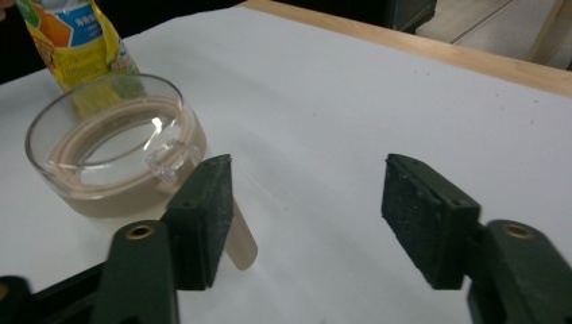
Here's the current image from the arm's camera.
[request] What's the depth to point (506,88) in cm? A rough figure will do. Answer in JSON.
[reply] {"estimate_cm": 29}
[request] What's the z-distance of point (383,243) from the camera in cm? A rough figure will do. Answer in JSON.
[reply] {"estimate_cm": 19}
[request] How far away does point (278,49) sit from the point where this was shot in cm? A rough figure will do. Answer in JSON.
[reply] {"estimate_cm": 42}
[request] I'm trying to figure out how much farther back point (93,253) is than point (302,281). Any idea in cm? A rough figure will do. Answer in JSON.
[reply] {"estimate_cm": 4}
[request] Which one is closer up, point (230,24) or point (375,141)? Answer in JSON.
[reply] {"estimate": "point (375,141)"}
[request] Based on this photo, what's the distance between point (302,281) and point (278,49) in cm? A rough figure will do. Answer in JSON.
[reply] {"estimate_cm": 34}
[request] Estimate the distance that separates point (383,243) and point (506,88). Measure in cm. A rough figure will do. Answer in JSON.
[reply] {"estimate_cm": 22}
